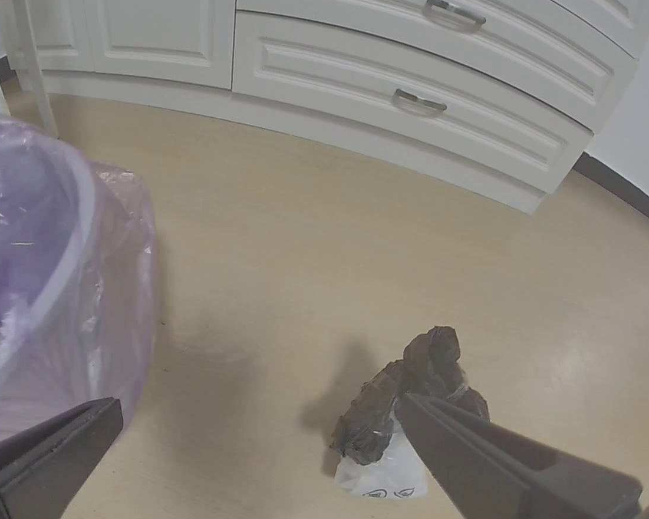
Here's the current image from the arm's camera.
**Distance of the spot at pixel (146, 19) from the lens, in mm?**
477 mm

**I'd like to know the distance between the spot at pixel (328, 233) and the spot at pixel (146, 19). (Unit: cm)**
61 cm

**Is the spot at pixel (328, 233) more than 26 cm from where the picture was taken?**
yep

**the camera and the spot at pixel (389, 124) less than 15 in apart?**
nope

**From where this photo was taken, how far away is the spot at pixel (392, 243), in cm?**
54 cm

